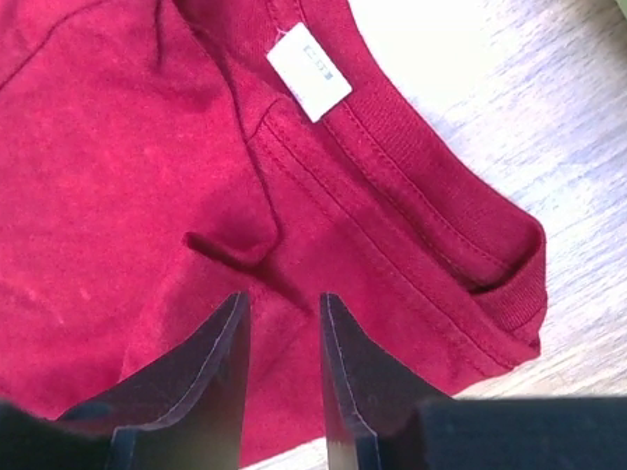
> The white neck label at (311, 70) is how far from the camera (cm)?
17.2cm
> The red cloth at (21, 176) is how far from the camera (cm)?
18.3cm
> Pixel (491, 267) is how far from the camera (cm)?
17.5cm
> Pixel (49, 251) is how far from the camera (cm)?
19.0cm
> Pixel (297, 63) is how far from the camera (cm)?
17.2cm
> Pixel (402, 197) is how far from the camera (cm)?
17.6cm
